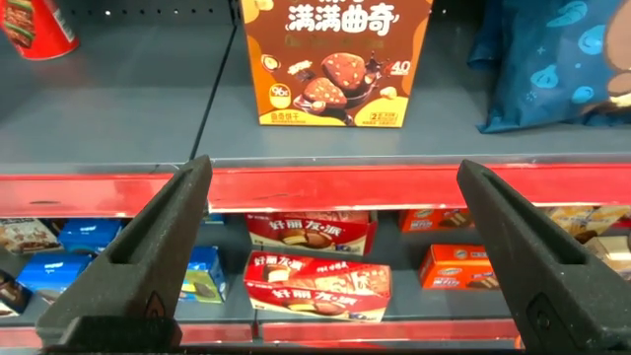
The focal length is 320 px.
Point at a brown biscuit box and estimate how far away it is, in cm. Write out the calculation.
Location: (335, 59)
Edge pixels: (250, 63), (417, 63)
Apparent size = 417 − 250 = 167 px
Physical size ≈ 13.2 cm
Distance = focal length × physical size / apparent size = 320 × 13.2 / 167 = 25.3 cm
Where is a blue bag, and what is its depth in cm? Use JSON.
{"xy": [557, 59], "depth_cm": 25.5}
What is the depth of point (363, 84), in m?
0.269
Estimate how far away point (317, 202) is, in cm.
28.3
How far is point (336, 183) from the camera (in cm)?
27.6
